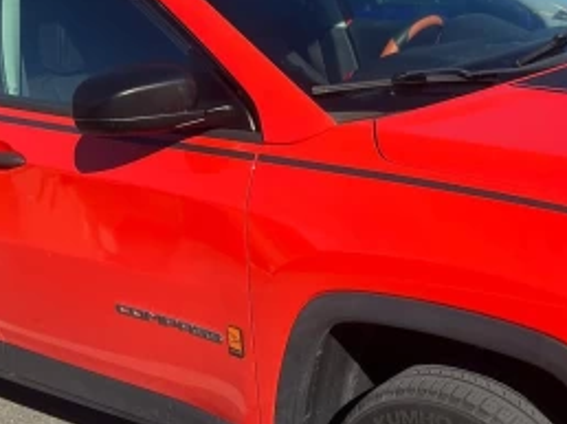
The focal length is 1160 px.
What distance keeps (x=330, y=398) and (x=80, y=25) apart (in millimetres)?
1307

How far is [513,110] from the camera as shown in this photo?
2.63 metres

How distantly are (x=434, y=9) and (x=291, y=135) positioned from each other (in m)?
0.89

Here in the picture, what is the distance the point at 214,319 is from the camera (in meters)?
2.91

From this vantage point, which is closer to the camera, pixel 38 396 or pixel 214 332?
pixel 214 332

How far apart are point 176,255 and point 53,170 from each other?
20.4 inches

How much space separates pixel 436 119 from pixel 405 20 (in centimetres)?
76

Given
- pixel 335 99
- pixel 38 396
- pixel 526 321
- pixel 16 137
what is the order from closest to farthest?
pixel 526 321, pixel 335 99, pixel 16 137, pixel 38 396

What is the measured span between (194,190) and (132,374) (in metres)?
0.66

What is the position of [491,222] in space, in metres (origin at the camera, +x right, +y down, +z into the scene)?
(0.42, 0.02, 2.32)

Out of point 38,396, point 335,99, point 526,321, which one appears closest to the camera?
point 526,321

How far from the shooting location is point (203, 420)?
3.10 meters

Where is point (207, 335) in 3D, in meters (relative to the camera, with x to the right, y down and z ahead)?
(-0.19, 0.31, 2.95)

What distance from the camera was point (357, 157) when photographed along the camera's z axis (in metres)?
2.59

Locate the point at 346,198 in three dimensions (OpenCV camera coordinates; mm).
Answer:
(139, -29, 2559)

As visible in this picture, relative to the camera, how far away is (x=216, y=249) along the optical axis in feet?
9.29

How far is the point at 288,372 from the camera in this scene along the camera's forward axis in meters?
2.76

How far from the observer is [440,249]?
2377 millimetres

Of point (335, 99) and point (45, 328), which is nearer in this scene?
point (335, 99)

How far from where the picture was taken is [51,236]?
3295 millimetres

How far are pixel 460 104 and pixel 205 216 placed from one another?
0.67 meters

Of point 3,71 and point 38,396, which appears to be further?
point 38,396

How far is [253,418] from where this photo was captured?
294 cm
